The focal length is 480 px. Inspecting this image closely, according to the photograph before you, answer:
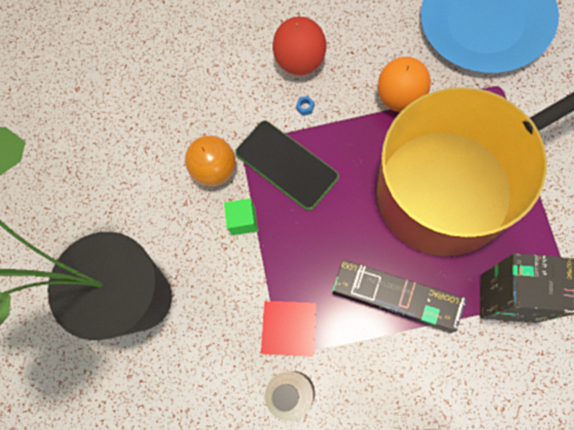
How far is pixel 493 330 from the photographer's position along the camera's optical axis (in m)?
0.635

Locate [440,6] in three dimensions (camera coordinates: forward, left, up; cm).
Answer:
(79.3, -24.7, 33.3)

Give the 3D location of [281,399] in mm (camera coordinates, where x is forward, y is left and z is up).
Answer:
(516, 6, -207)

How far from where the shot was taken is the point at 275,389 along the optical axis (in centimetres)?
52.0

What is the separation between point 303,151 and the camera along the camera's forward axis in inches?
29.01

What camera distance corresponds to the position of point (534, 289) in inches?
20.48

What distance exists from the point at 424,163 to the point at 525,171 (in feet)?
0.456

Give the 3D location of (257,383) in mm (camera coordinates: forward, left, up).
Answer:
(645, 41, -235)

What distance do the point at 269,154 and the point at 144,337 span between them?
1.080 feet

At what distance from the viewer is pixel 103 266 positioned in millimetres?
592

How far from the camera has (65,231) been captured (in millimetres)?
747

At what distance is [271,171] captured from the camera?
73.2 centimetres

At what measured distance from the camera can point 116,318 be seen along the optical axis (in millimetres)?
569

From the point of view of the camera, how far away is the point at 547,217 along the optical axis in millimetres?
675

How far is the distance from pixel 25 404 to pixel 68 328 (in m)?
0.200
